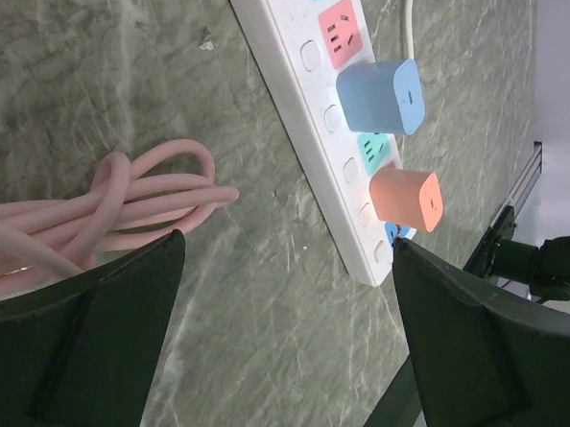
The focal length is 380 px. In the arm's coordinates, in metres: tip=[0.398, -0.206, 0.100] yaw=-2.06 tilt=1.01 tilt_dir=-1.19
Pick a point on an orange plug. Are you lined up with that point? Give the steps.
Orange plug: pixel (406, 197)
Where the gripper would land if lowered vertically: (194, 214)
Gap right in the image ≈ 0.138 m
Gap up in the image ≈ -0.001 m
Image right, in the arm's axes = (cos(yaw), sin(yaw)) = (cos(-2.06), sin(-2.06)) = (-0.470, -0.883)
Image up, in the arm's axes = (-sin(yaw), cos(yaw)) = (0.883, -0.470)
Move = gap right × image right + gap up × image up = 0.138 × (-0.470, -0.883) + (-0.001) × (0.883, -0.470) = (-0.066, -0.121) m
New position = tip + move = (0.398, -0.206) + (-0.066, -0.121) = (0.332, -0.327) m
Length of the move = √((-0.066)² + (-0.121)²) = 0.138 m
Lined up (within 0.02 m)? 0.138 ≥ 0.02, so no
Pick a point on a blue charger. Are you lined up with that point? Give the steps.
Blue charger: pixel (381, 93)
Where the gripper would land if lowered vertically: (194, 214)
Gap right in the image ≈ 0.094 m
Gap up in the image ≈ 0.066 m
Image right, in the arm's axes = (cos(yaw), sin(yaw)) = (cos(-2.06), sin(-2.06)) = (-0.470, -0.883)
Image up, in the arm's axes = (-sin(yaw), cos(yaw)) = (0.883, -0.470)
Move = gap right × image right + gap up × image up = 0.094 × (-0.470, -0.883) + 0.066 × (0.883, -0.470) = (0.014, -0.114) m
New position = tip + move = (0.398, -0.206) + (0.014, -0.114) = (0.412, -0.320) m
Length of the move = √(0.014² + (-0.114)²) = 0.115 m
Lined up (within 0.02 m)? 0.115 ≥ 0.02, so no
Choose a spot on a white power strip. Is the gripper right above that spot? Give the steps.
White power strip: pixel (299, 13)
Where the gripper would land if lowered vertically: (194, 214)
Gap right in the image ≈ 0.057 m
Gap up in the image ≈ 0.107 m
Image right, in the arm's axes = (cos(yaw), sin(yaw)) = (cos(-2.06), sin(-2.06)) = (-0.470, -0.883)
Image up, in the arm's axes = (-sin(yaw), cos(yaw)) = (0.883, -0.470)
Move = gap right × image right + gap up × image up = 0.057 × (-0.470, -0.883) + 0.107 × (0.883, -0.470) = (0.068, -0.101) m
New position = tip + move = (0.398, -0.206) + (0.068, -0.101) = (0.466, -0.307) m
Length of the move = √(0.068² + (-0.101)²) = 0.122 m
Lined up (within 0.02 m)? 0.122 ≥ 0.02, so no
